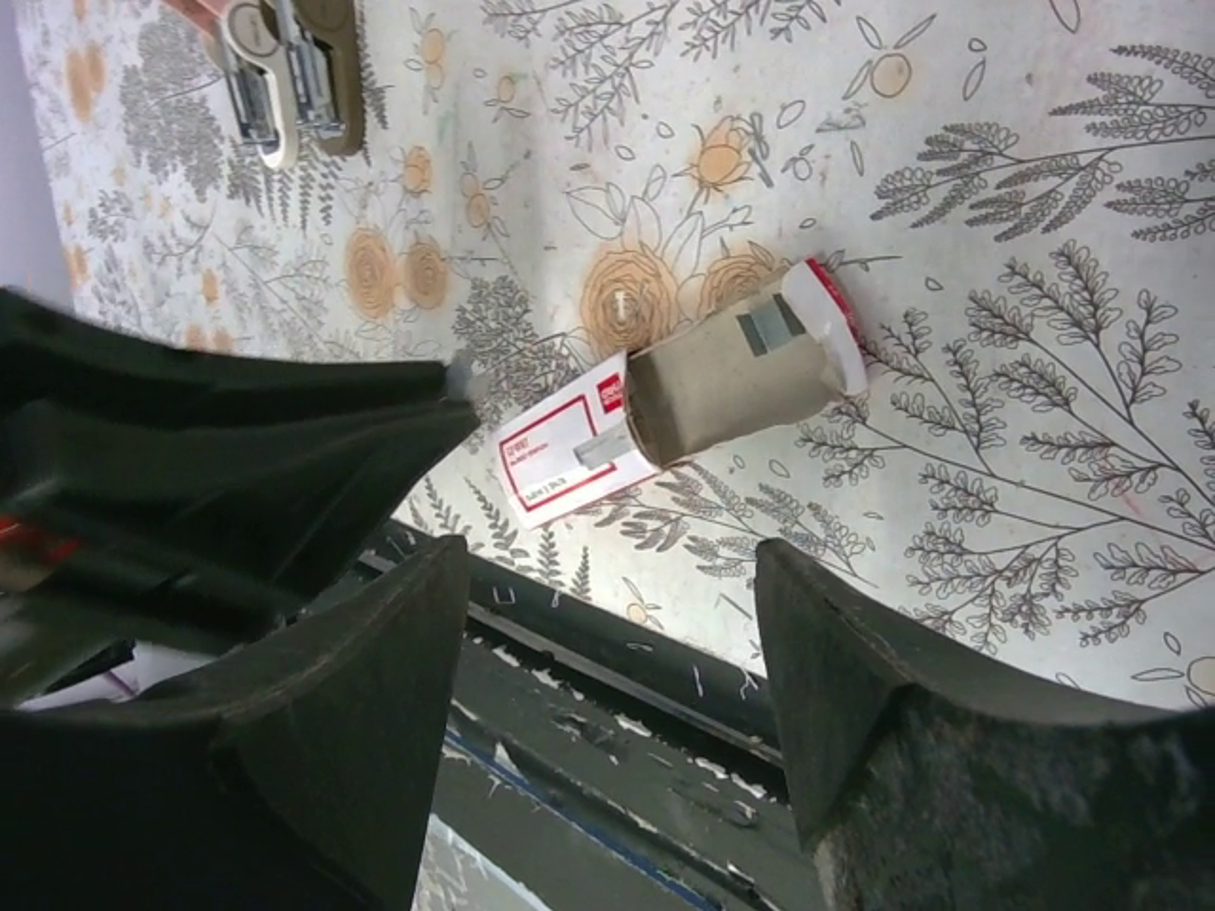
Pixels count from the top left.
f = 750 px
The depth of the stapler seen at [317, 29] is 28 centimetres.
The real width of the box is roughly 3 centimetres.
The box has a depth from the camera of 20 centimetres.
